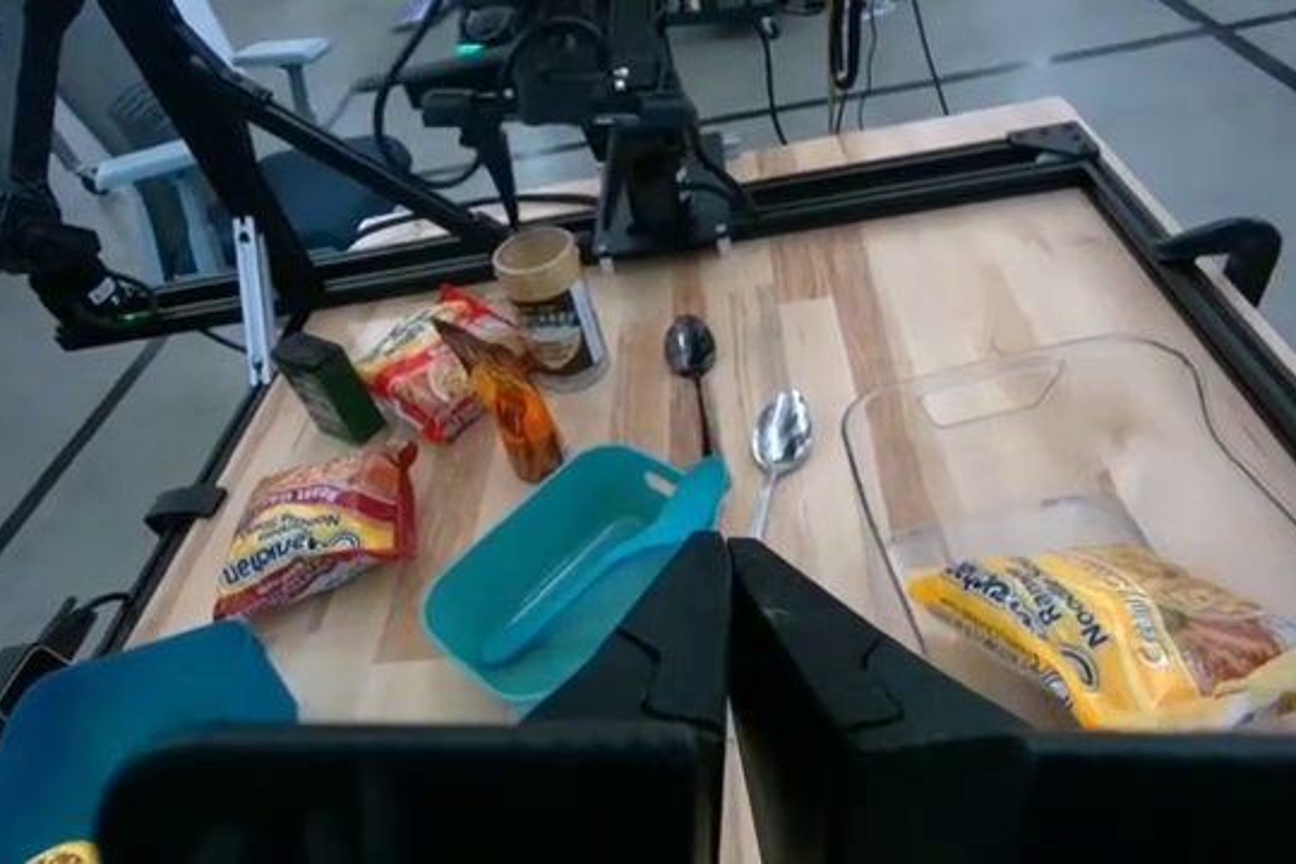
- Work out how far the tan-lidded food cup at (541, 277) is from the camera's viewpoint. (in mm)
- 538 mm
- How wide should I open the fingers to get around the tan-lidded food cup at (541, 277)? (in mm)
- 54 mm
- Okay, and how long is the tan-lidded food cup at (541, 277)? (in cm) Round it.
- 12 cm
